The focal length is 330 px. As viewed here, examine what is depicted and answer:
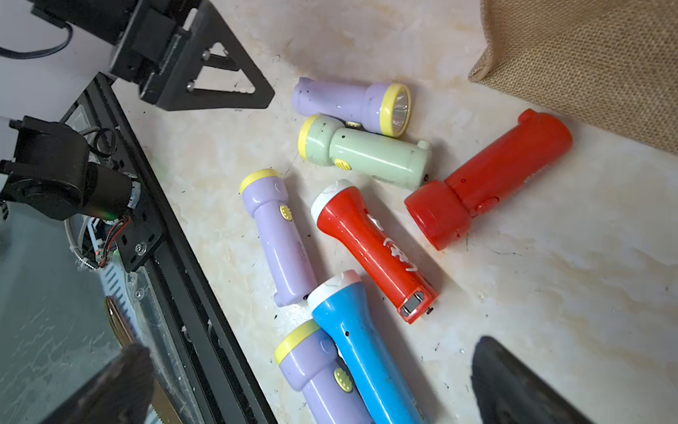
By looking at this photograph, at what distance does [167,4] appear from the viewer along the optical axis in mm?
180

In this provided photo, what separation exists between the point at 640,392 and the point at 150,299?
435mm

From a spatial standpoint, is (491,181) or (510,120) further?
(510,120)

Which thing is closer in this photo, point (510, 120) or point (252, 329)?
point (510, 120)

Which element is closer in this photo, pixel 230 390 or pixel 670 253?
pixel 670 253

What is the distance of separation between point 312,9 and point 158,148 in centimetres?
28.4

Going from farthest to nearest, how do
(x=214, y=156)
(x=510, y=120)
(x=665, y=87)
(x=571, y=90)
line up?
(x=214, y=156) → (x=510, y=120) → (x=571, y=90) → (x=665, y=87)

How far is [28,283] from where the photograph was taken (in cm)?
48.8

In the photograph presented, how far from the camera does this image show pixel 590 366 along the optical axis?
239mm

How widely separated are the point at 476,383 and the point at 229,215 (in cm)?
32.3

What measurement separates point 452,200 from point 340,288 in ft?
0.34

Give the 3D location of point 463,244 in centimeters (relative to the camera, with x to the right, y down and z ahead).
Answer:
(9.9, 2.3, 28.0)

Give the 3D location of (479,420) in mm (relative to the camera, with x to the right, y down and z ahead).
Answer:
(95, 132, 254)

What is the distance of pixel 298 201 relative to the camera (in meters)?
0.35

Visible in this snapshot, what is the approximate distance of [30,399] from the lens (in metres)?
0.42

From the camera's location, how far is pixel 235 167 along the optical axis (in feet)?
1.28

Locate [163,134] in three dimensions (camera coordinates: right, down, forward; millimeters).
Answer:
(-262, -107, 459)

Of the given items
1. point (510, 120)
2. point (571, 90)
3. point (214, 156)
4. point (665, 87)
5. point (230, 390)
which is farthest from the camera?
point (214, 156)

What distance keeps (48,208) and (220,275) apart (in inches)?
8.09

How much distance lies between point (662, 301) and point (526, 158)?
0.368ft

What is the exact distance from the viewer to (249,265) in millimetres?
352

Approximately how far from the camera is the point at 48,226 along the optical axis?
0.51 metres

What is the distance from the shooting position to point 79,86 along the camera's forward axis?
1.896 ft
